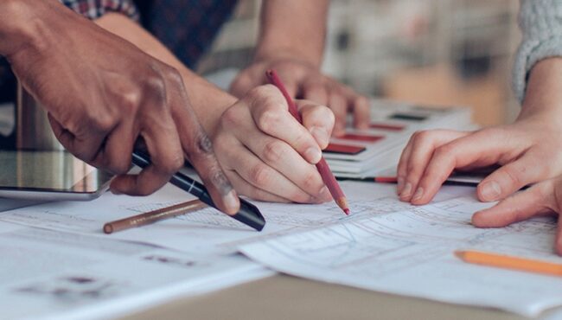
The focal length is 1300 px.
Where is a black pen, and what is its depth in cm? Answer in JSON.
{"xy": [203, 194], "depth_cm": 93.2}
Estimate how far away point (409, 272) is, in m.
0.827
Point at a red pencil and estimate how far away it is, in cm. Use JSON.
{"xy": [322, 161], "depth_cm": 101.3}
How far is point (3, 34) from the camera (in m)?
0.881
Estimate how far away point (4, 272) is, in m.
0.825
